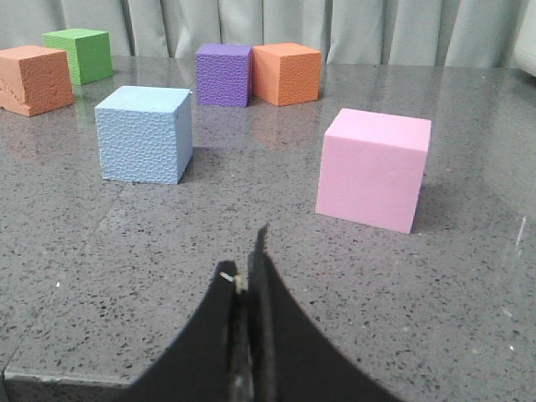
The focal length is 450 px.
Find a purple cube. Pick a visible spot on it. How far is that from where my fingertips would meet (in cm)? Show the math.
Where the fingertips would meet: pixel (249, 294), depth ≈ 11.7 cm
Purple cube: pixel (223, 65), depth ≈ 51.3 cm
Ahead = object depth - fingertip depth = 51.3 - 11.7 = 39.6 cm
Right of the fingertips ≈ -1.9 cm
Down from the fingertips ≈ -15.0 cm
Total distance = sqrt(ahead^2 + right^2 + down^2) = sqrt(39.6^2 + (-1.9)^2 + (-15.0)^2) = 42.4 cm
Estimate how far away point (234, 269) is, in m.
0.107
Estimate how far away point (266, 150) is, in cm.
41.9
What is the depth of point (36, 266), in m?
0.261
